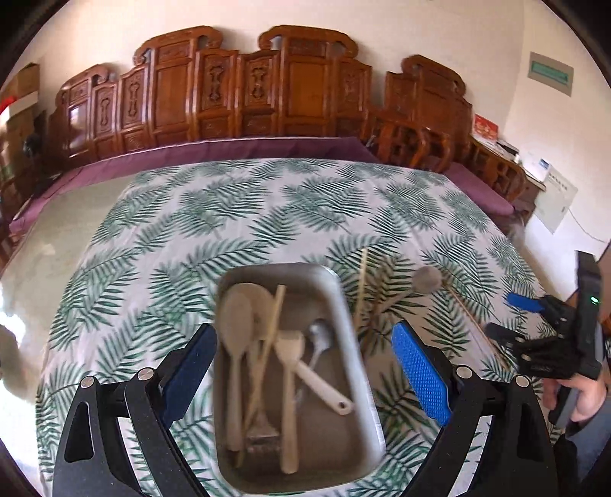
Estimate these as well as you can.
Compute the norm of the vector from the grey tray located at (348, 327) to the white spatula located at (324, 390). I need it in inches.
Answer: I get 2.4 in.
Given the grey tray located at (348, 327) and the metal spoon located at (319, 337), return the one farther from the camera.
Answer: Probably the metal spoon.
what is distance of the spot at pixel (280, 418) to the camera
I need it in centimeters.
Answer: About 17.4 cm.
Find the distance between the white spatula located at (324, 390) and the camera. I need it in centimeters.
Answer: 18.5 cm or so.
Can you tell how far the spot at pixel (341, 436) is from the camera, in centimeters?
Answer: Roughly 17.1 cm from the viewpoint.
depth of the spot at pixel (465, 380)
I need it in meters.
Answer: Somewhere near 0.064 m.
